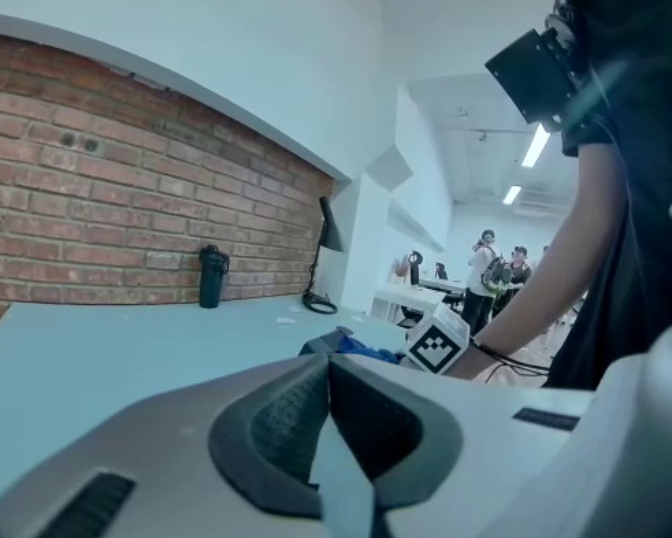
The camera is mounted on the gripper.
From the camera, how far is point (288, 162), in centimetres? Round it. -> 86 cm
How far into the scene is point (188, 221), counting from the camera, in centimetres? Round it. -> 59 cm
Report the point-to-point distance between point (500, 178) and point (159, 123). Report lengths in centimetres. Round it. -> 541 cm
